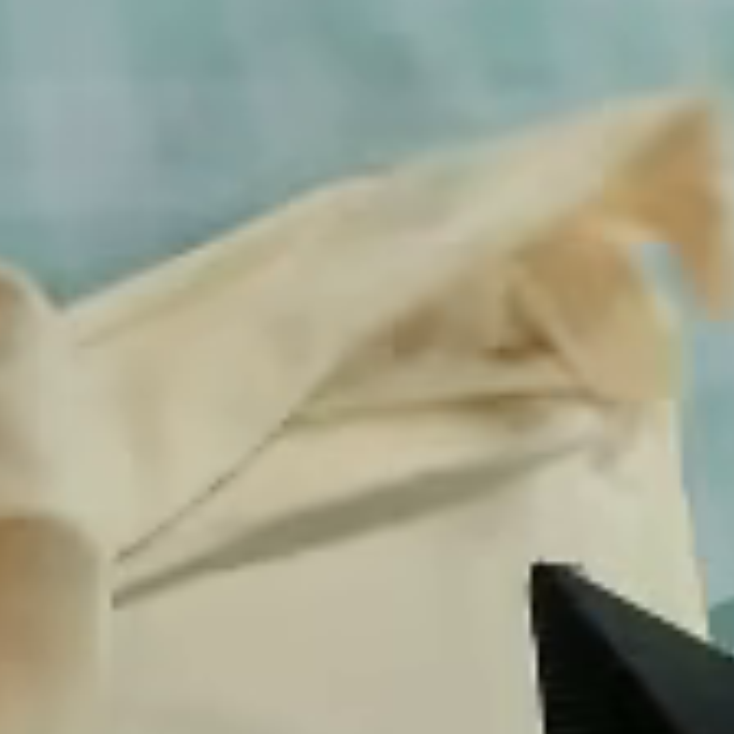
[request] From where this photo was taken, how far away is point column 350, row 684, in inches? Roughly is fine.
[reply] Approximately 17 inches
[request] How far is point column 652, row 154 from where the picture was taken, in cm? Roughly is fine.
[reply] Approximately 57 centimetres
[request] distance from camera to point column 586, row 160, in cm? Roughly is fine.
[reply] Approximately 54 centimetres
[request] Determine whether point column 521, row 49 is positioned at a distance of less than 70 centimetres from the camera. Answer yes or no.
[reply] Yes
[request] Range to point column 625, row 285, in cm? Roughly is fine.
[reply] Approximately 54 centimetres
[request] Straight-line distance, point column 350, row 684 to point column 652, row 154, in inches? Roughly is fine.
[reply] Approximately 9 inches
